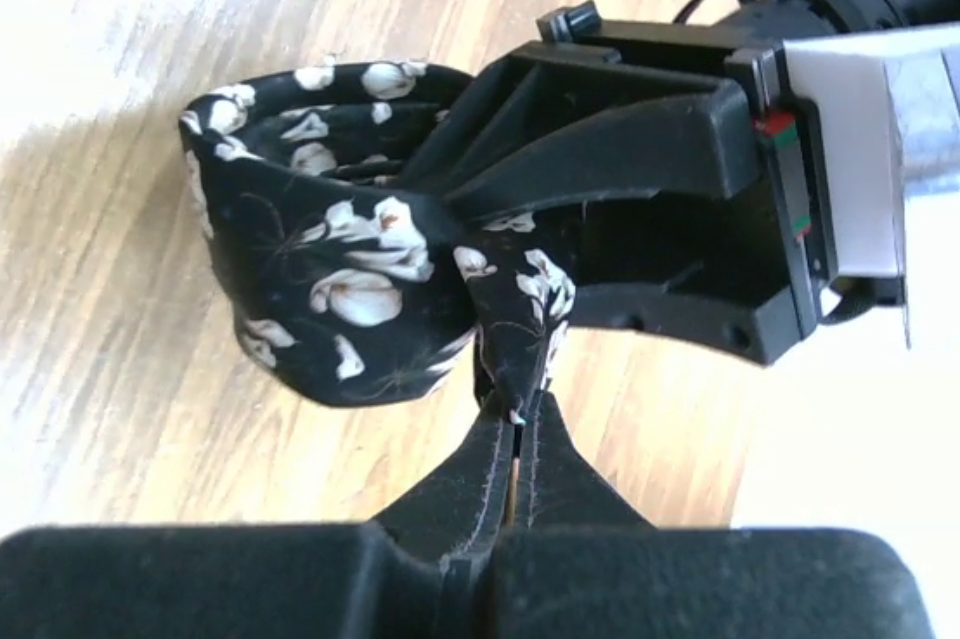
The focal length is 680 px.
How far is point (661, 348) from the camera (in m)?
0.535
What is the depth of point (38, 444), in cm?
23.4
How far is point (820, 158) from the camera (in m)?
0.152
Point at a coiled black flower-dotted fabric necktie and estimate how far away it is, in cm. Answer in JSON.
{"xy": [361, 288], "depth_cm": 16.6}
